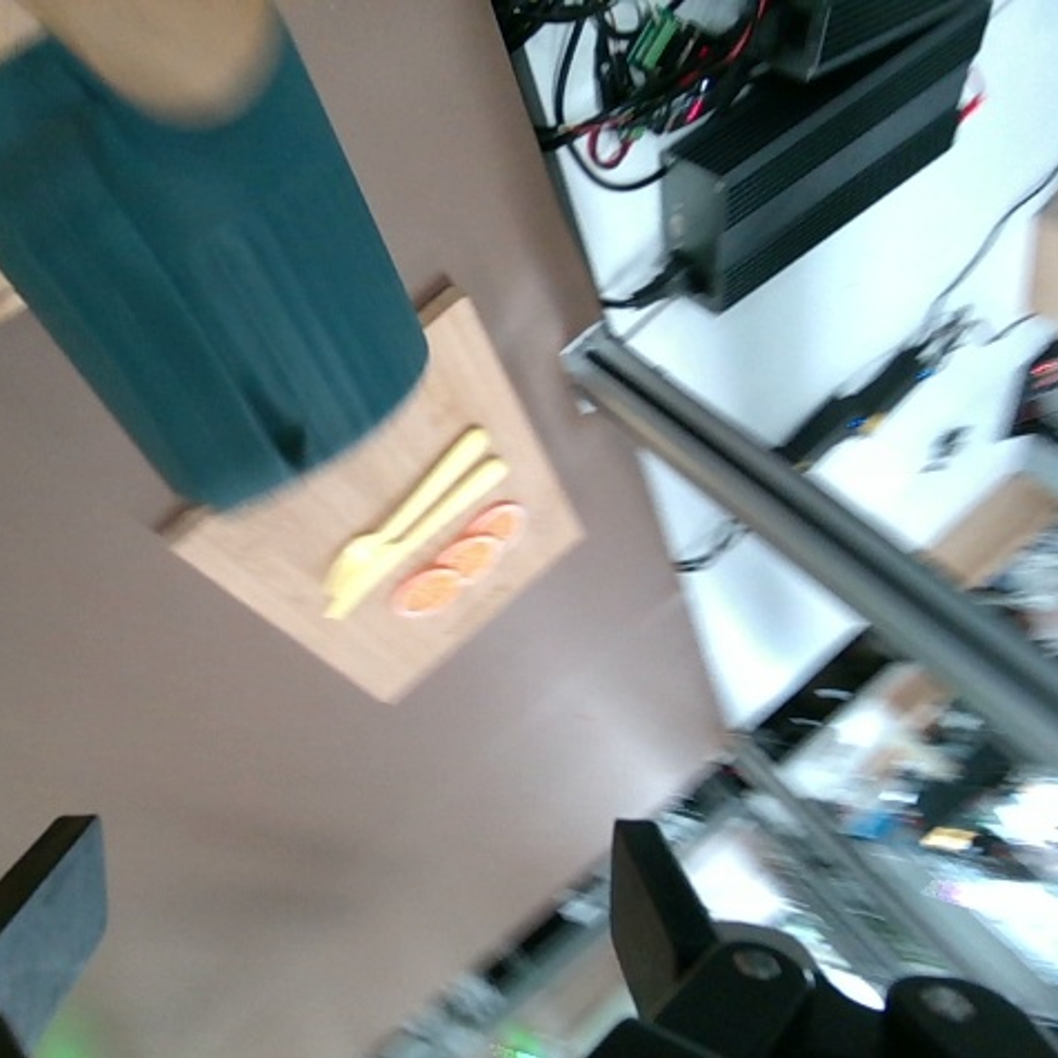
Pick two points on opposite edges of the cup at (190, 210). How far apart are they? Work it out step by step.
Physical span: about 9.1 cm
Edges: (64, 47), (366, 437)
Span in pixels = sqrt((366 - 64)^2 + (437 - 47)^2) = 493 px
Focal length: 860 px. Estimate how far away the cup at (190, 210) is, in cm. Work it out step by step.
Depth = focal length * physical span / span in pixels = 860 * 9.1 / 493 = 15.9 cm
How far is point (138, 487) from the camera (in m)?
0.505
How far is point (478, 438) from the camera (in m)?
0.614
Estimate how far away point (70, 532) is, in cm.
49.6
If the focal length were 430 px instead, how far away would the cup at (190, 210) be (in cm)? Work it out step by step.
Depth = focal length * physical span / span in pixels = 430 * 9.1 / 493 = 7.9 cm
